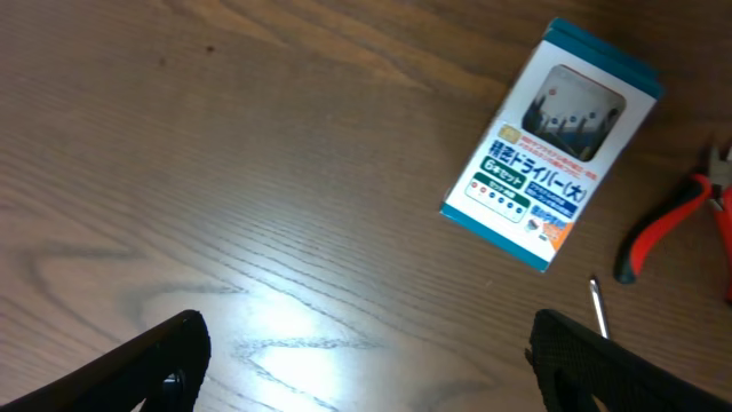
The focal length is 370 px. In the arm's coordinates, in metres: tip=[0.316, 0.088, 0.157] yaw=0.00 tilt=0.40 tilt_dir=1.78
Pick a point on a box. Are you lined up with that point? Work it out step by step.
Box: pixel (583, 96)
Going straight down, the gripper lands at: (384, 246)
Offset right in the picture ≈ 0.122 m
Offset up in the picture ≈ 0.096 m
Picture right, in the arm's axes = (cos(yaw), sin(yaw)) = (cos(0.00), sin(0.00)) = (1.000, 0.000)
Picture up, in the arm's axes = (-sin(yaw), cos(yaw)) = (0.000, 1.000)
Move = offset right × picture right + offset up × picture up = 0.122 × (1.000, 0.000) + 0.096 × (0.000, 1.000) = (0.122, 0.096) m
Goal = tip + move = (0.316, 0.088) + (0.122, 0.096) = (0.438, 0.184) m
Length of the move = √(0.122² + 0.096²) = 0.155 m
Lined up (within 0.02 m)? 0.155 ≥ 0.02, so no
